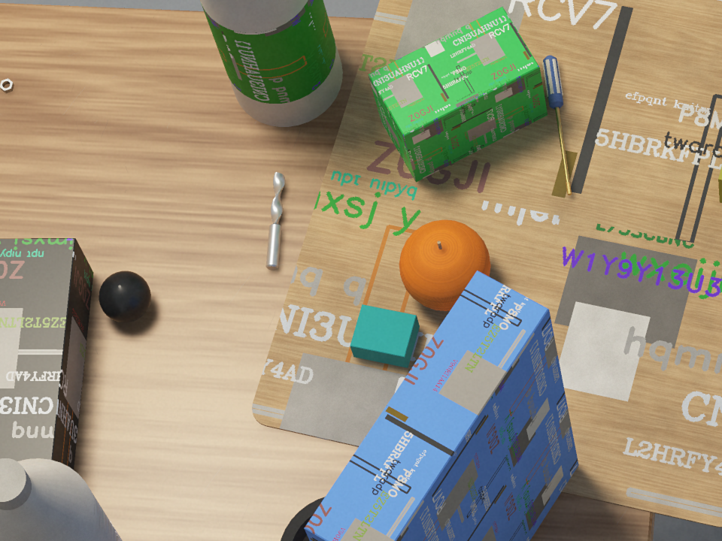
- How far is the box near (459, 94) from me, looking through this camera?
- 2.27 metres
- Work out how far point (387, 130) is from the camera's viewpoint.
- 2.34 metres
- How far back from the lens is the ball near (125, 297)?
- 2.29 metres
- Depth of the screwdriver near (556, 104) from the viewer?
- 2.33 metres
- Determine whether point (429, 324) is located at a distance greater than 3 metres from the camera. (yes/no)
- no
